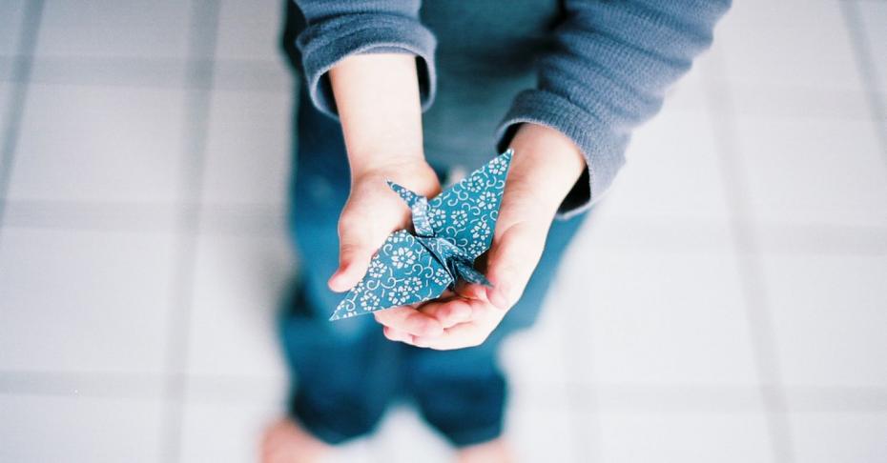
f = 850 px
| the point at (348, 76) depth estimate | 42 cm |
| distance the blue and white floral paper seen at (433, 243) to the denim jeans seen at (360, 344) | 29 cm |
| farther one between the denim jeans and the blue and white floral paper seen at (433, 243) | the denim jeans |
| the point at (710, 226) depth | 76 cm |
| 3D dist the point at (838, 76) to the point at (348, 76) | 59 cm |
| the point at (838, 76) z distance from camera | 82 cm |
